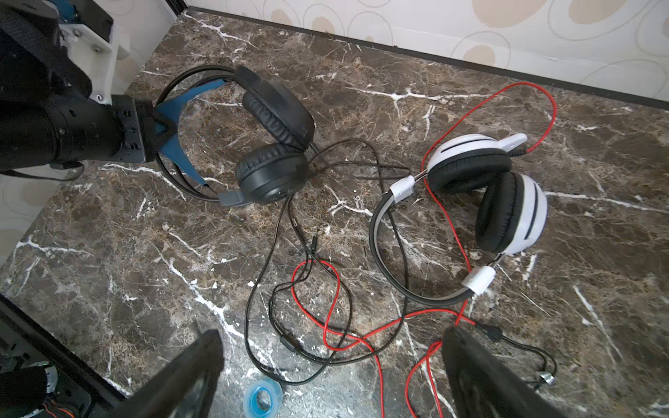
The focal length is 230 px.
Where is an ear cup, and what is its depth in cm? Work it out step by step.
Pixel: (500, 209)
Edges: (490, 251), (509, 172)
Size in pixels = √((509 − 490)² + (251 − 172)²) = 81 px
True size ≈ 9.3 cm
Depth = focal length × true size ÷ size in pixels = 230 × 9.3 ÷ 81 = 26.4 cm
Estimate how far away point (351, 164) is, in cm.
41.2
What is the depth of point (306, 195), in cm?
40.8
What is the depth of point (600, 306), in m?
0.302
